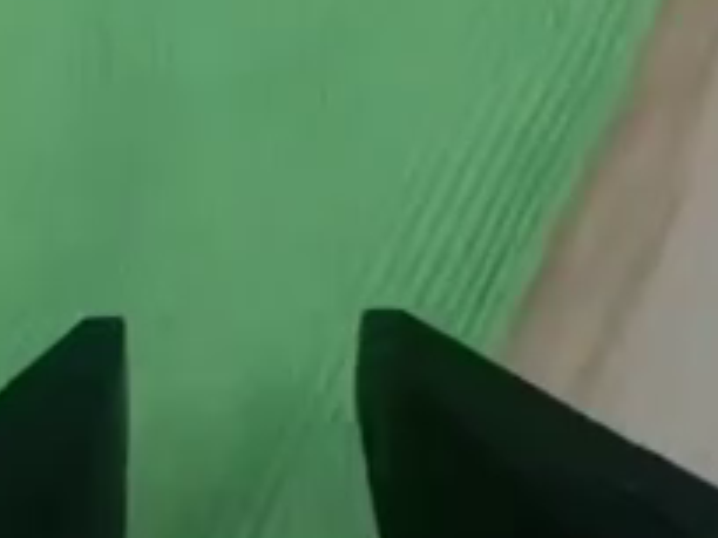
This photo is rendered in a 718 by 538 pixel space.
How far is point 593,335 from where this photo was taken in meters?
0.14

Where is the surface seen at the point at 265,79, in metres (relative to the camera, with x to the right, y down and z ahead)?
(-0.012, -0.024, 0.144)

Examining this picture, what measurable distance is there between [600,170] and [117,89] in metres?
0.06

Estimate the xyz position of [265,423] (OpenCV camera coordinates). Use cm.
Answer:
(-1.1, 1.7, 13.1)

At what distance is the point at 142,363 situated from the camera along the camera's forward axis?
12.9cm

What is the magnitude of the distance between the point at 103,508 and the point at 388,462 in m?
0.03

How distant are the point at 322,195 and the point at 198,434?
3.3cm

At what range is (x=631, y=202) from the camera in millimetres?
150

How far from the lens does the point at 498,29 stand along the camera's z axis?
15.4 centimetres

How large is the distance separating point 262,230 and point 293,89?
2.0 centimetres

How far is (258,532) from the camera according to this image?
12.7cm

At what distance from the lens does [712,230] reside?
5.94 inches

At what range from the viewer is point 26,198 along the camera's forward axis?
0.13 m

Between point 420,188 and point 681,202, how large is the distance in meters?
0.03

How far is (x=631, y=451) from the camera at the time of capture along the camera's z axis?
0.08 metres

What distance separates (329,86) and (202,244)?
1.07 inches

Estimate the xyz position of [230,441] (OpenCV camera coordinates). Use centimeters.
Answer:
(-1.5, 1.9, 12.9)

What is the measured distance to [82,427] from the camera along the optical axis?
7.9 cm

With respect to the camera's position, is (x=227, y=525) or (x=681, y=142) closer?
(x=227, y=525)
